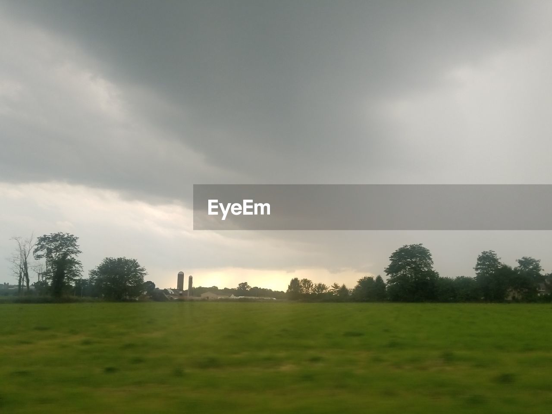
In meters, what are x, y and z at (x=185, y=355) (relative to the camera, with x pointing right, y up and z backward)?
(-2.43, -3.98, -11.72)

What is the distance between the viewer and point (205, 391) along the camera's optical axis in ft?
26.2

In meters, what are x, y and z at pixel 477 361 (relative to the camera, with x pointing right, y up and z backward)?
(4.97, -3.81, -10.80)

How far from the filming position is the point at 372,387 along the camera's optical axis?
8.27 meters

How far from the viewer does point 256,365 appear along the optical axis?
34.5 ft

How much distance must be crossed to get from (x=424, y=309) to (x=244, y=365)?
28405mm

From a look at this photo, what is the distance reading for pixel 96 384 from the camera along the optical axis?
8508 mm

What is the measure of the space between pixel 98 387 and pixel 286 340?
24.2ft

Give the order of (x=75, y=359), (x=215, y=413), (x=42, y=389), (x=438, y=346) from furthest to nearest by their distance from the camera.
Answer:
(x=438, y=346) > (x=75, y=359) > (x=42, y=389) > (x=215, y=413)

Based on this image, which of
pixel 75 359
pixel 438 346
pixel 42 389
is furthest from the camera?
pixel 438 346

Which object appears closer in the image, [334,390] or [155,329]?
[334,390]

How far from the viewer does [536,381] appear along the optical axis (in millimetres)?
8531

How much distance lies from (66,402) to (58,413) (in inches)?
24.5

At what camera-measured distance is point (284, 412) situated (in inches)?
265

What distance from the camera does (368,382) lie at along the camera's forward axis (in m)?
8.63

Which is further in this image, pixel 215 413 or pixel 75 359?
pixel 75 359

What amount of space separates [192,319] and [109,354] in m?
10.6

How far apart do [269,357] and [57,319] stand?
14.8 m

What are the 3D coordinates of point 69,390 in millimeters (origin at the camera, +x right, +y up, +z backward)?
(-3761, -3337, -7969)

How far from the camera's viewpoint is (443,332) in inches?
647

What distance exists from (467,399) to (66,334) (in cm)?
1407

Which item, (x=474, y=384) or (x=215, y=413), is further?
(x=474, y=384)

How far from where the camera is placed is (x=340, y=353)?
12133 mm
